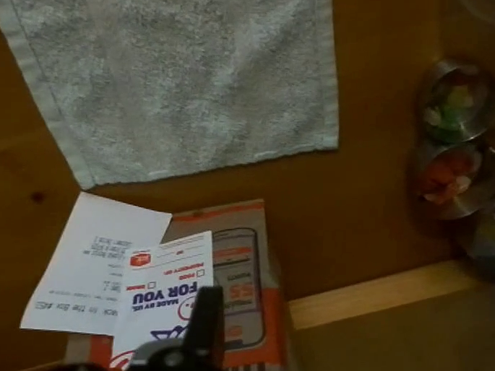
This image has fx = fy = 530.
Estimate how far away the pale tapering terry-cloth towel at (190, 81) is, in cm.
40.1
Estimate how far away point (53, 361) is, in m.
0.555
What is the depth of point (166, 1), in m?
0.373
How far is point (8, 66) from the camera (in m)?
0.389
